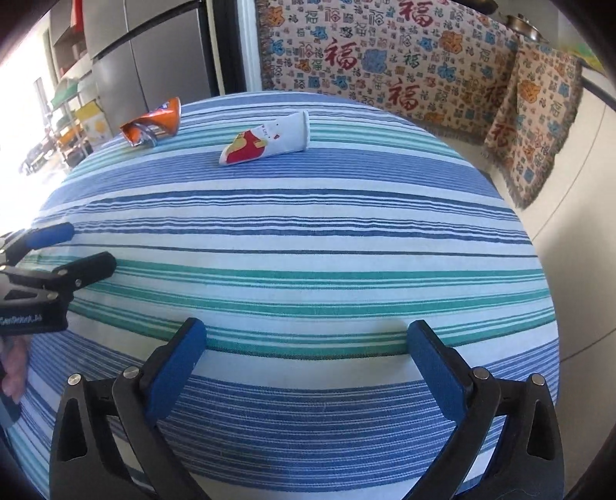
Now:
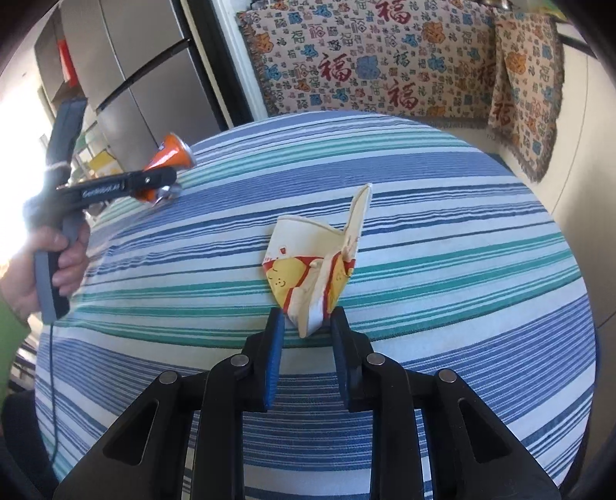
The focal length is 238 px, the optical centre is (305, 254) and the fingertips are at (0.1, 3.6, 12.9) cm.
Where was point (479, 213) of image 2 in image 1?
[461, 233]
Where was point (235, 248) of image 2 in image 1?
[187, 227]
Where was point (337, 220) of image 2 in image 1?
[302, 213]
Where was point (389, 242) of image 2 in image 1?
[355, 248]
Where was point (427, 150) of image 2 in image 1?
[418, 154]
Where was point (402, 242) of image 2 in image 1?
[370, 251]
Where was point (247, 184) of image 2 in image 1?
[216, 157]
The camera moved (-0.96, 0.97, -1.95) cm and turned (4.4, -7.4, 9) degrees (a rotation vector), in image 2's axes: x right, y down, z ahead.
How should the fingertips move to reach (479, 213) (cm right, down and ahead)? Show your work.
Match in image 1: (461, 233)
Lens distortion: too large to triangulate
Depth ≈ 16.1 cm
Right of the camera ≈ 14.9 cm
Down from the camera ≈ -3.5 cm
Offset = (right, down, depth) − fingertips = (14.9, -3.5, 16.1) − (0.1, 3.6, 12.9) = (14.8, -7.1, 3.2) cm
Would closing now pinch that exact spot? no
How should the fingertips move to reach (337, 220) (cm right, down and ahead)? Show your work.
Match in image 1: (302, 213)
Lens distortion: small
Corrected for the turn = (302, 213) rotated by (-4.4, 7.4, -9) degrees = (328, 230)
Shift in y = 230 − 220 = 10 px
Pixels from centre = 230 − 254 = -24 px
Depth = (focal length × move down − pixels from centre × move ahead) / shift = (238 × 0.97 − (-24) × (-1.95)) / 10 = (230.86 − 46.8) / 10 = 184.06 / 10 = 18.4 cm
Right of the camera = (x − centre x) × depth / focal length = (337 − 305) × 18.4 / 238 = 2.5 cm
Down from the camera = (y − centre y) × depth / focal length = (220 − 254) × 18.4 / 238 = -2.6 cm
Offset = (right, down, depth) − fingertips = (2.5, -2.6, 18.4) − (0.1, 3.6, 12.9) = (2.4, -6.2, 5.5) cm
Would closing now pinch that exact spot? no
